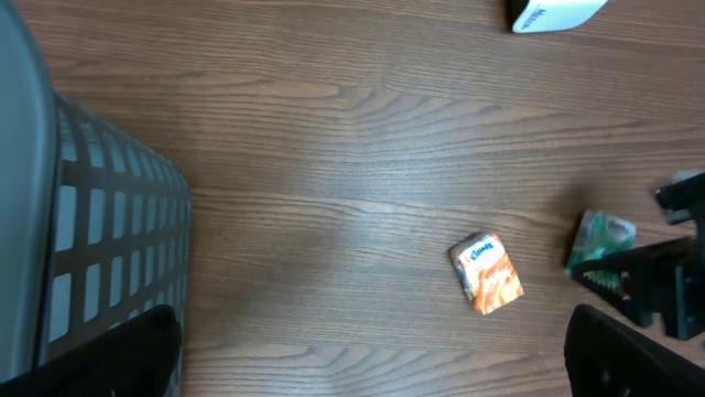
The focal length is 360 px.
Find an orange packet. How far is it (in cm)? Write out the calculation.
Position in the image: (488, 276)
Endpoints: (468, 236), (501, 306)
Span in the image = sqrt((501 - 468)**2 + (306 - 236)**2) = 77 px
Physical span ~ 8.0 cm
Distance = focal length * physical span / span in the image = 360 * 8.0 / 77 = 37.4 cm
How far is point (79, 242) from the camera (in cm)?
15.7
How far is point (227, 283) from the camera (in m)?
0.38
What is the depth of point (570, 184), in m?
0.42
